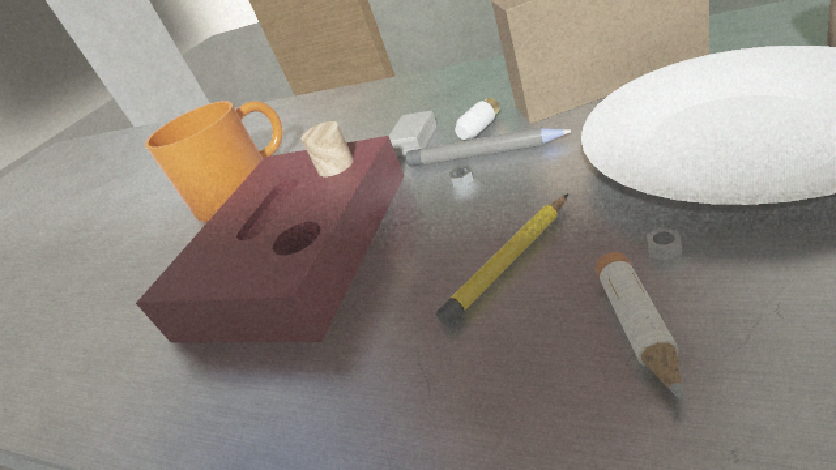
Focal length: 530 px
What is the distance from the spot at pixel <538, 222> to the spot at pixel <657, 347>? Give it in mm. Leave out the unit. 119
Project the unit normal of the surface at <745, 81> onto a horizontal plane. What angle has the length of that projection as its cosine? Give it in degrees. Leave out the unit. 67
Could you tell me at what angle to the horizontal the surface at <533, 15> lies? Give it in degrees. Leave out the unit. 90
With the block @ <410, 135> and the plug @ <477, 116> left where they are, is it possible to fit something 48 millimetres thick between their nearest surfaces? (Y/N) N
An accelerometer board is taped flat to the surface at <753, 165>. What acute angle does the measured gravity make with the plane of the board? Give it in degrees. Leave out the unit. 90
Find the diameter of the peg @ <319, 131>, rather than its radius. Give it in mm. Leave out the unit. 30
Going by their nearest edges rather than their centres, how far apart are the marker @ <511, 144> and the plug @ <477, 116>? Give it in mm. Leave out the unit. 14
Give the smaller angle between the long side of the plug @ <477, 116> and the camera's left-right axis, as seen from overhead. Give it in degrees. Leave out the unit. 49
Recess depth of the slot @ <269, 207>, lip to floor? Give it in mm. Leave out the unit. 6
